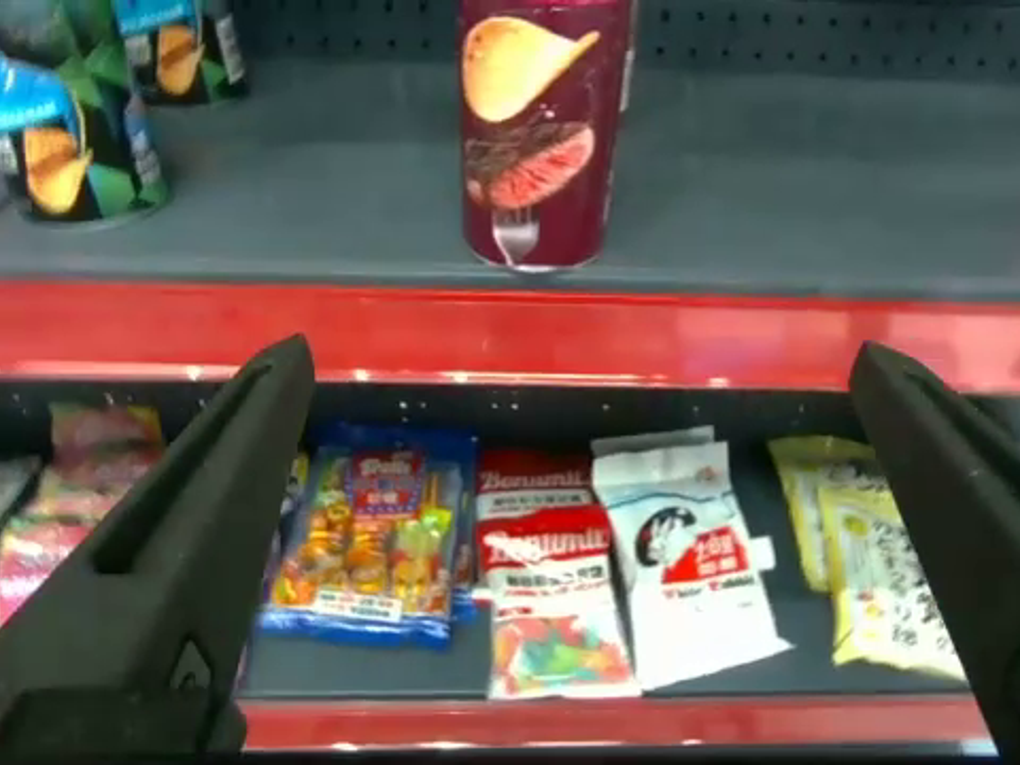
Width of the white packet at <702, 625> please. 0.123 m
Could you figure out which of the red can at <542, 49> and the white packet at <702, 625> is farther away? the white packet
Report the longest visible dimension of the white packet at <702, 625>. 0.209 m
